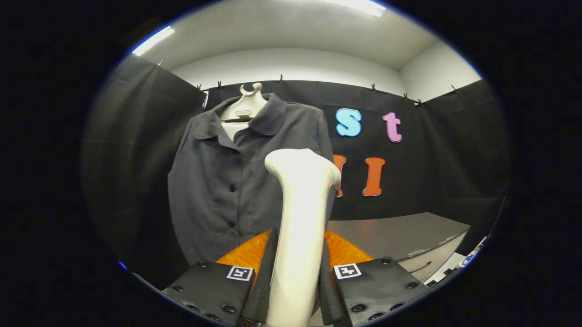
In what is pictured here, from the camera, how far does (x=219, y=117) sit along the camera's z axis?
379 millimetres

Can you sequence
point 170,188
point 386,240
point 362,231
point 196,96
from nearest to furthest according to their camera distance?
point 170,188 < point 386,240 < point 362,231 < point 196,96

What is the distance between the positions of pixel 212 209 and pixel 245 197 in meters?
0.099

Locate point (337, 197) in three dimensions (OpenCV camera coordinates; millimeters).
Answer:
(305, 232, 1033)

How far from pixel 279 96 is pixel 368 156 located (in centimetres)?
90.8

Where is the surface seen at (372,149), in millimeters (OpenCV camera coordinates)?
(590, -176, 1033)

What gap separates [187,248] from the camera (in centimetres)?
28.3

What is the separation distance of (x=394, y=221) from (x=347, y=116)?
930mm

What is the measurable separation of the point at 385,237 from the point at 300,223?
0.437m

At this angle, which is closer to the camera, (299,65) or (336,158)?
(336,158)

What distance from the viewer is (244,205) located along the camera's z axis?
317 mm

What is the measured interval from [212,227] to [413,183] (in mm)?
1401

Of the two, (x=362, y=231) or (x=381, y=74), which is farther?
(x=381, y=74)

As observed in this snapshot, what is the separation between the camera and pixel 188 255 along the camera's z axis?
0.915 ft

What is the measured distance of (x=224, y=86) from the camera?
3.827 ft

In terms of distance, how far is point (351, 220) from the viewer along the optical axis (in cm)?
101.3

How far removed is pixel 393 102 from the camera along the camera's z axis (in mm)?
1045

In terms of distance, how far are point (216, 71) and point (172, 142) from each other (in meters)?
1.569

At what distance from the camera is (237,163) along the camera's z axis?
0.329 metres

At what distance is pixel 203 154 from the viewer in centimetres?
34.0

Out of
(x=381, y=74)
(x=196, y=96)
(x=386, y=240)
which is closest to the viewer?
(x=386, y=240)

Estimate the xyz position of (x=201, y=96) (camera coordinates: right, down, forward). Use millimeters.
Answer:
(-945, -840, 1096)
